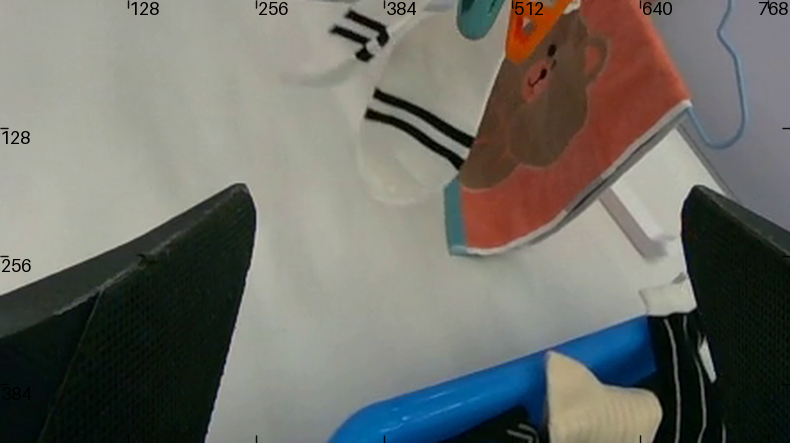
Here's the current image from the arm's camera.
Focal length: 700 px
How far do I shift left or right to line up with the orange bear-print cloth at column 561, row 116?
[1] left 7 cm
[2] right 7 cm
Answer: 2
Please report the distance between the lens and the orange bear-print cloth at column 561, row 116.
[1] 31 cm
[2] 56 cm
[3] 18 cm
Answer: 2
